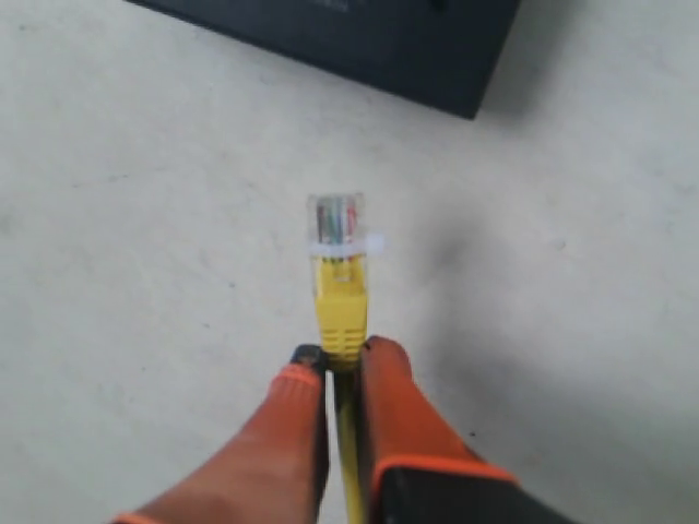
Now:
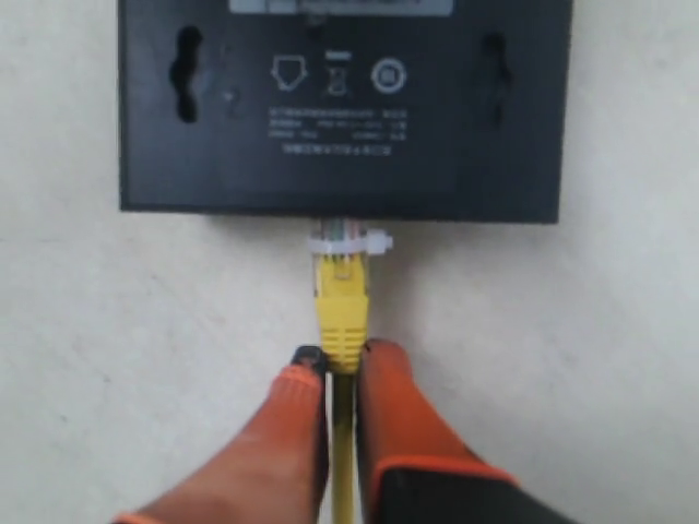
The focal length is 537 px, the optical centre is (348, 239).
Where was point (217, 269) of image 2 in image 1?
[298, 163]
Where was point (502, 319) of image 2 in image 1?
[598, 154]
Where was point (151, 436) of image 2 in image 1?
[277, 330]
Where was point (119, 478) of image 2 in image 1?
[260, 372]
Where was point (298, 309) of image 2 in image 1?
[379, 188]
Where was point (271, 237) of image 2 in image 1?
[338, 121]
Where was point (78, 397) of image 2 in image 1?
[211, 304]
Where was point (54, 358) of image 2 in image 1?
[186, 272]
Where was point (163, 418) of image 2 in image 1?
[283, 313]
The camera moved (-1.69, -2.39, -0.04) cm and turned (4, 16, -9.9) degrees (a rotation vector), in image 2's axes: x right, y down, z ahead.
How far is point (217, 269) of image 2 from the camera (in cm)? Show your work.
Match in image 1: (298, 163)
Lens distortion: small
Without the rotation = (298, 163) rotated by (-4, -16, 9.9) degrees = (152, 176)
Shift in y = 176 - 269 = -93 px
Pixels from centre = 176 - 239 = -63 px
Depth = (focal length * move down - pixels from centre * move ahead) / shift = (537 * (-2.39) - (-63) * (-0.04)) / (-93) = (-1283.43 - 2.52) / (-93) = -1285.95 / (-93) = 13.8 cm
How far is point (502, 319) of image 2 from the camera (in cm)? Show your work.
Match in image 1: (598, 154)
Lens distortion: small
Without the rotation = (598, 154) rotated by (-4, -16, 9.9) degrees = (439, 226)
Shift in y = 226 - 319 = -93 px
Pixels from centre = 226 - 239 = -13 px
Depth = (focal length * move down - pixels from centre * move ahead) / shift = (537 * (-2.39) - (-13) * (-0.04)) / (-93) = (-1283.43 - 0.52) / (-93) = -1283.95 / (-93) = 13.8 cm
